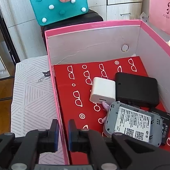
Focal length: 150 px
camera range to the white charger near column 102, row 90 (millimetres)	256
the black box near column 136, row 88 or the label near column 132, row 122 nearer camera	label
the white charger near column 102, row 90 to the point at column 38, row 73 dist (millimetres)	158
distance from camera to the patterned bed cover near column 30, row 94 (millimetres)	294
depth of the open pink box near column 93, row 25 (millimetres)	277
